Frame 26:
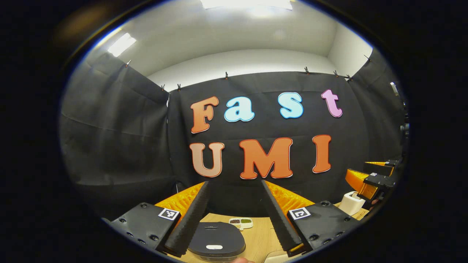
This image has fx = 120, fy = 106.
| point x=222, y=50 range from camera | 160 cm |
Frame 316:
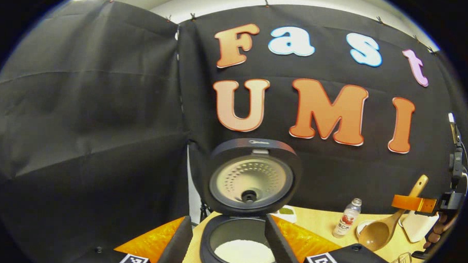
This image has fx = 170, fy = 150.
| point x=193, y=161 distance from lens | 109 cm |
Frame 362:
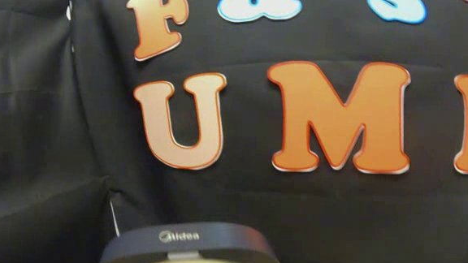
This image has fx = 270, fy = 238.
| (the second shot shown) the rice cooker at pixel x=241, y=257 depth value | 33 cm |
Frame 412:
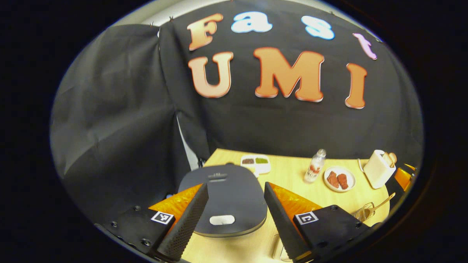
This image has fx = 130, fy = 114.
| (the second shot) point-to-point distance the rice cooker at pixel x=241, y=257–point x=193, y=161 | 83 cm |
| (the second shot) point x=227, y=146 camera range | 33 cm |
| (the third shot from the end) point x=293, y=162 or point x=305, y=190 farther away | point x=305, y=190 |
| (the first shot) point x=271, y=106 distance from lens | 79 cm |
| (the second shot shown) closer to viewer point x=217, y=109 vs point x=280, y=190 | point x=280, y=190 |
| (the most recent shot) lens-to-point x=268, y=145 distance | 74 cm |
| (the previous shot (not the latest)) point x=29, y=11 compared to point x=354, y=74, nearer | point x=354, y=74 |
